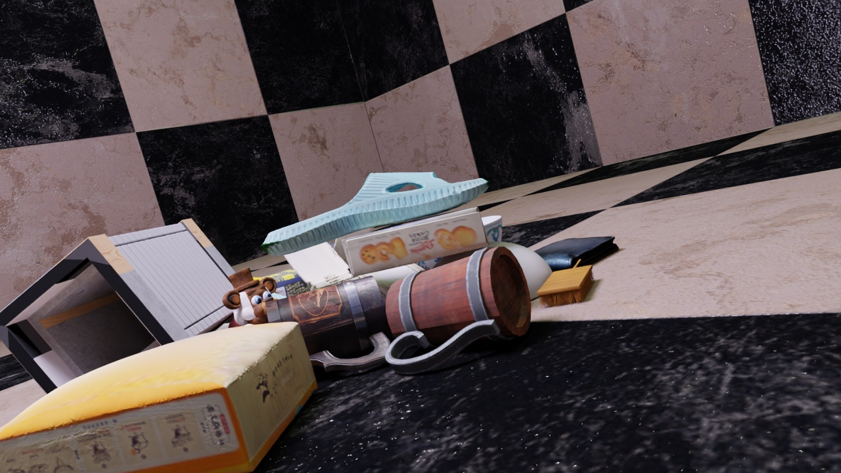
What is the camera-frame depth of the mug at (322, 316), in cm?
58.3
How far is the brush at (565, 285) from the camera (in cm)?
64.1
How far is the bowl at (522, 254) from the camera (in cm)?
69.6
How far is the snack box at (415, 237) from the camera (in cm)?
66.8
